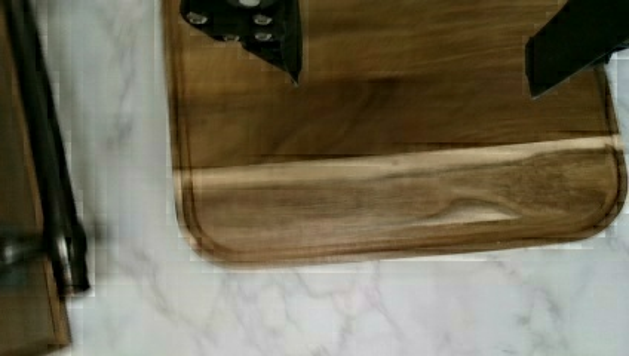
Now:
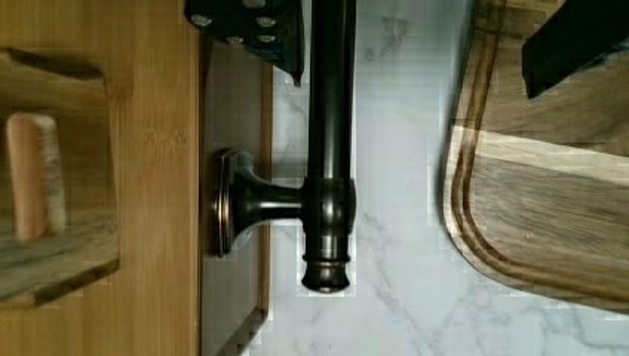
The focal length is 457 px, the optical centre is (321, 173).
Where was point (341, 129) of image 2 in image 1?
[61, 188]
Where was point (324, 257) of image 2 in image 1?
[65, 275]
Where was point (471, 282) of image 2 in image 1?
[222, 278]
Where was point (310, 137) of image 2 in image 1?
[42, 199]
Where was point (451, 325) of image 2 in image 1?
[217, 315]
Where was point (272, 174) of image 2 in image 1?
hidden
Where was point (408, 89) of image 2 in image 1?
[143, 157]
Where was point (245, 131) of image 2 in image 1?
[6, 210]
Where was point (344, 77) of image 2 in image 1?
[56, 155]
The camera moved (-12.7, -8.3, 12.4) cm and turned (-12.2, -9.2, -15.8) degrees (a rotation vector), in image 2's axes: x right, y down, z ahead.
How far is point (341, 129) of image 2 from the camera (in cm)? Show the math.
In image 1: (61, 188)
Lens distortion: small
Without the rotation = (61, 188) rotated by (12.2, 9.2, 15.8) degrees = (162, 34)
Shift in x = 162 - 341 = -179 px
Pixels from centre = 162 - 321 = -159 px
Depth = (focal length * move right - pixels from centre * move ahead) / shift = (457 * (-12.7) - (-159) * 12.4) / (-179) = (-5803.9 - (-1971.6)) / (-179) = -3832.3 / (-179) = 21.4 cm
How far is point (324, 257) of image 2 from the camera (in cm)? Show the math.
In image 1: (65, 275)
Lens distortion: small
Without the rotation = (65, 275) rotated by (12.2, 9.2, 15.8) degrees = (152, 116)
Shift in x = 152 - 324 = -172 px
Pixels from centre = 152 - 321 = -169 px
Depth = (focal length * move right - pixels from centre * move ahead) / shift = (457 * (-12.7) - (-169) * 12.4) / (-172) = (-5803.9 - (-2095.6)) / (-172) = -3708.3 / (-172) = 21.6 cm
